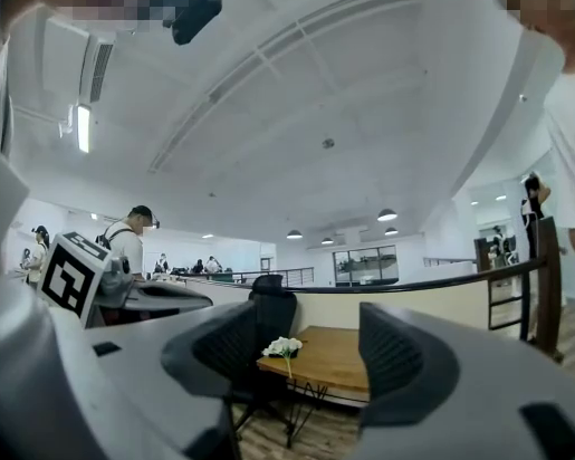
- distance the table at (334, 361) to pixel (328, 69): 10 ft
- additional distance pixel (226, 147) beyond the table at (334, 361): 8 ft
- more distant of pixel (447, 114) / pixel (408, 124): Pixel (408, 124)
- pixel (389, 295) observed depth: 3 ft
